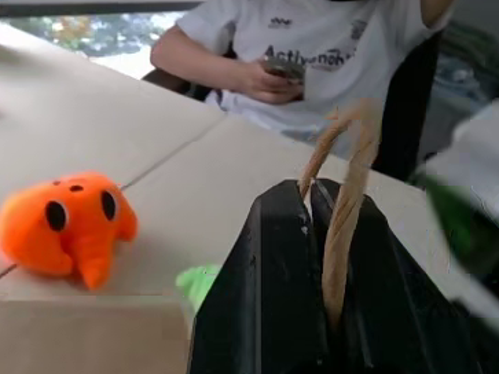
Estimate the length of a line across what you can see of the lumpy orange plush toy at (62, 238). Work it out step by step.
Actual span ≈ 7.0 cm
Endpoints: (50, 276), (84, 174)
Apparent span = √((84 - 50)² + (276 - 174)²) = 108 px
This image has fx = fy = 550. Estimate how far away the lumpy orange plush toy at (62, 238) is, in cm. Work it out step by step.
Depth = focal length × actual span / apparent span = 550 × 7.0 / 108 = 35.6 cm
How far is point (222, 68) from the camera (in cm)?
103.5
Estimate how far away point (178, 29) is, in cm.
110.7
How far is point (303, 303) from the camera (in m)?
0.06
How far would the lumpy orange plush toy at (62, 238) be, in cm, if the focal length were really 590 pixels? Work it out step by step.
Depth = focal length × actual span / apparent span = 590 × 7.0 / 108 = 38.2 cm
